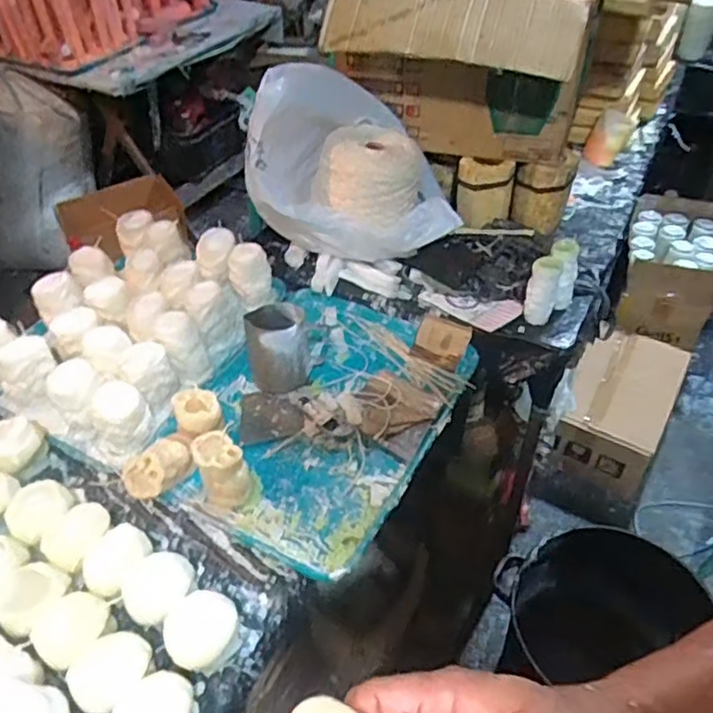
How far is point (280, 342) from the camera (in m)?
0.90
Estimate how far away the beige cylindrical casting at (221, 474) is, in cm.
81.6
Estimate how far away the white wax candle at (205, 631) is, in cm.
68.8
